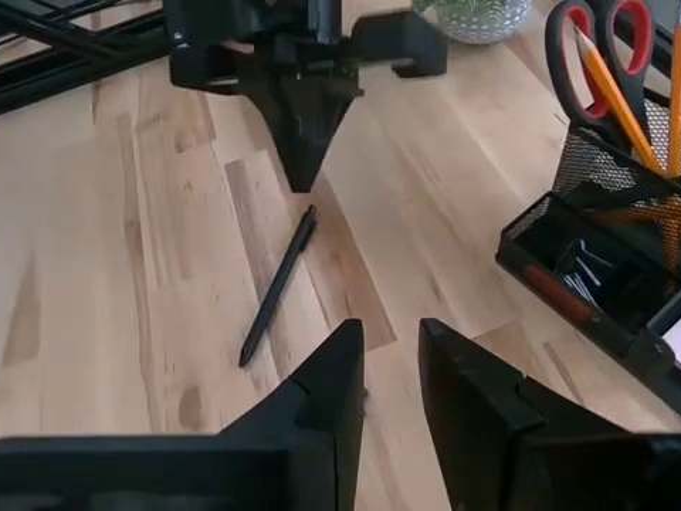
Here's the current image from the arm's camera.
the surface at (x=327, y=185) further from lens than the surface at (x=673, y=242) Yes
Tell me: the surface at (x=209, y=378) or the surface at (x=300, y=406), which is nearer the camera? The surface at (x=300, y=406)
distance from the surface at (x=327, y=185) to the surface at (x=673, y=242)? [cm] 25.6 cm
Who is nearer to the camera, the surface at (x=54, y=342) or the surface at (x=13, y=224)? The surface at (x=54, y=342)
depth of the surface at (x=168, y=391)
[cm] 33.1 cm
